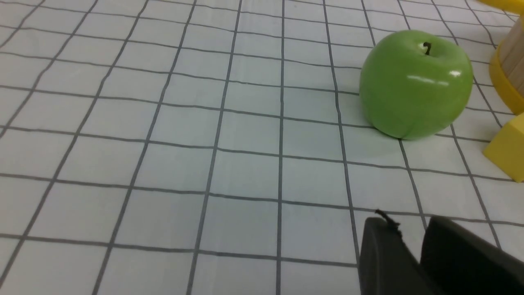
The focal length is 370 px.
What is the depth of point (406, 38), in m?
0.265
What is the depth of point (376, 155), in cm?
28.3
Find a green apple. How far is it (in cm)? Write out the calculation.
Position in the image: (415, 83)
Edge pixels: (361, 68), (466, 103)
Apparent span = sqrt((466 - 361)^2 + (103 - 68)^2) = 111 px
Physical span ≈ 7.7 cm
Depth = focal length * physical span / apparent span = 370 * 7.7 / 111 = 25.7 cm
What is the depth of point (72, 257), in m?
0.205
